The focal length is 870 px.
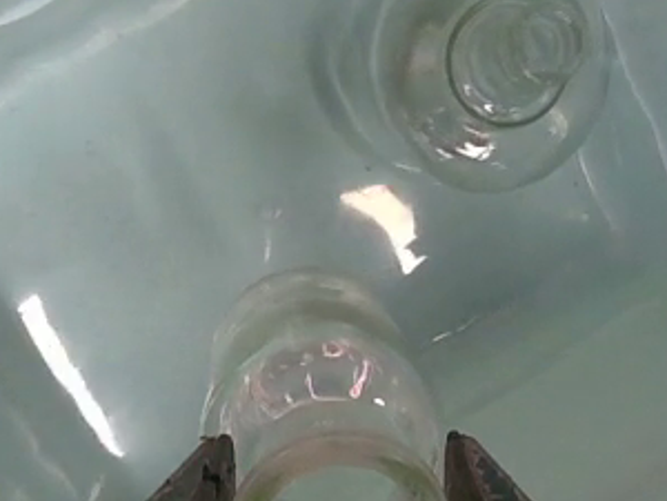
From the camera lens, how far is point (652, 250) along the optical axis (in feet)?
1.058

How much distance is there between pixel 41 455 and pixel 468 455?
220mm

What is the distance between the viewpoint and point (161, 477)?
0.321 metres

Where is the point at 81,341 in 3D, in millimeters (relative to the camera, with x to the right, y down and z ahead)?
(-90, 33, 311)

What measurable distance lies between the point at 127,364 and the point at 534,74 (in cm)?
17.2

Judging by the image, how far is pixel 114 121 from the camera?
1.003 ft

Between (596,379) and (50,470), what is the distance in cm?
19.1

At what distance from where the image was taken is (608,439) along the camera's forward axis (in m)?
0.240

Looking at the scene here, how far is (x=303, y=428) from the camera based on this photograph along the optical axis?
0.138 meters

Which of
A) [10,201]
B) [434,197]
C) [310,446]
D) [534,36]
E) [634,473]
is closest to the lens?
[310,446]

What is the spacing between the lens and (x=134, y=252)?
1.022 feet

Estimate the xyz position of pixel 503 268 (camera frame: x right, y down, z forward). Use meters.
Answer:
(0.065, 0.007, 0.334)

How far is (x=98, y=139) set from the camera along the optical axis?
12.03 inches

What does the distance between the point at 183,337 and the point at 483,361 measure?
0.367ft

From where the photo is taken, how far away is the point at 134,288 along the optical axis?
0.313 meters

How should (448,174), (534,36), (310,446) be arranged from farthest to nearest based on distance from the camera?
(448,174)
(534,36)
(310,446)

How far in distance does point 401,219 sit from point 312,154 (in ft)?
0.132

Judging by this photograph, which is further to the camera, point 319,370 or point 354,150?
point 354,150

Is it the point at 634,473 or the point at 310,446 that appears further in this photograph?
the point at 634,473

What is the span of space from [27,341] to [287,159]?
11.2cm

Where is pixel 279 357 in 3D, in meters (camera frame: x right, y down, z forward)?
(-0.010, 0.019, 0.157)

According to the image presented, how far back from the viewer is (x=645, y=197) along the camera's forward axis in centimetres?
31.9
